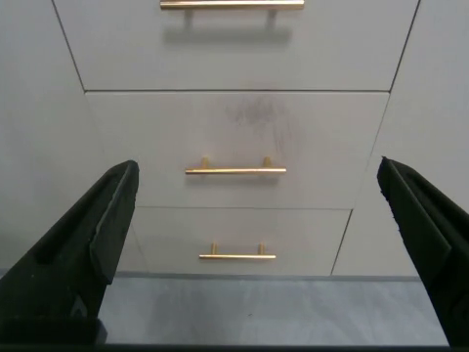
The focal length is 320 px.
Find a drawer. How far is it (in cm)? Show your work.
Position in the image: (326, 47)
Opposite edges: (70, 45), (403, 45)
Size in pixels = 403 − 70 = 333 px
Real size ≈ 39.0 cm
Depth = focal length × real size / size in pixels = 320 × 39.0 / 333 = 37.5 cm
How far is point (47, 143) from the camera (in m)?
0.481
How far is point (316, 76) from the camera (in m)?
0.401
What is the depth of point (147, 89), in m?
0.415
